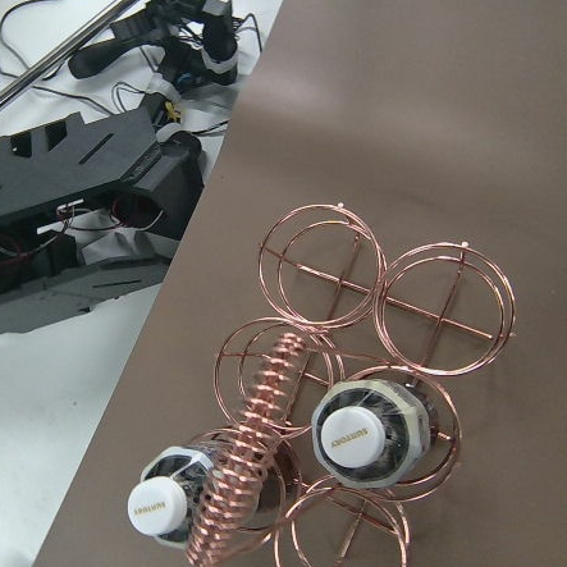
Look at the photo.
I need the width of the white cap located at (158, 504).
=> about 3.5 cm
